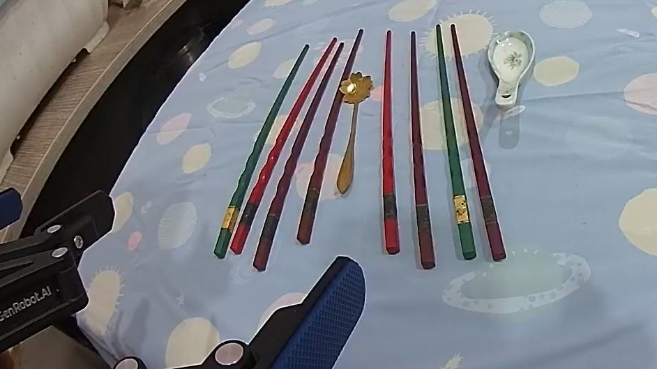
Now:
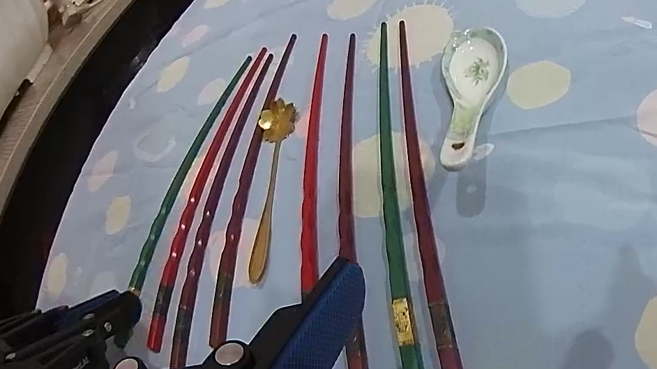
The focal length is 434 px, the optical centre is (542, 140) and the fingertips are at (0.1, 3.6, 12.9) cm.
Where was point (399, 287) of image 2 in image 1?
[458, 189]
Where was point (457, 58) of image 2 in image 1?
[499, 50]
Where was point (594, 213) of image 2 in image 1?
[593, 148]
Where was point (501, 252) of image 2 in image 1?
[529, 170]
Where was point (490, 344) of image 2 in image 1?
[521, 224]
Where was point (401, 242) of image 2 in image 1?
[459, 164]
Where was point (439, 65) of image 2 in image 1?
[484, 55]
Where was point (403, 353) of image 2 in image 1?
[460, 228]
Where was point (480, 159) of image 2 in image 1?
[515, 115]
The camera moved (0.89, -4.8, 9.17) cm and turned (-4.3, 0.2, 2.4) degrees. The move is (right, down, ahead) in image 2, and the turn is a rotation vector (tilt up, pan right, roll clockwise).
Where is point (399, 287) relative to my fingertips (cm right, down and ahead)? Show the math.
Match in image 1: (458, 189)
Lens distortion: too large to triangulate
Depth ≈ 16.4 cm
Right of the camera ≈ -5.9 cm
Down from the camera ≈ 6.0 cm
Offset = (right, down, depth) − fingertips = (-5.9, 6.0, 16.4) − (0.1, 3.6, 12.9) = (-6.0, 2.4, 3.5) cm
Between the fingers? no
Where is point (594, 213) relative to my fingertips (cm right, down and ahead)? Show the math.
Match in image 1: (593, 148)
Lens distortion: small
With the camera's turn undone = (593, 148) rotated by (4.3, -0.2, -2.4) degrees = (591, 113)
Shift in y = 113 − 213 = -100 px
Pixels from centre = 113 − 140 = -27 px
Depth = (focal length × move down − pixels from centre × move ahead) ÷ shift = (434 × (-4.8) − (-27) × 9.17) ÷ (-100) = (-2083.2 − (-247.59)) ÷ (-100) = -1835.61 ÷ (-100) = 18.4 cm
Right of the camera = (x − centre x) × depth ÷ focal length = (594 − 542) × 18.4 ÷ 434 = 2.2 cm
Down from the camera = (y − centre y) × depth ÷ focal length = (213 − 140) × 18.4 ÷ 434 = 3.1 cm
Offset = (right, down, depth) − fingertips = (2.2, 3.1, 18.4) − (0.1, 3.6, 12.9) = (2.1, -0.5, 5.5) cm
Between the fingers? no
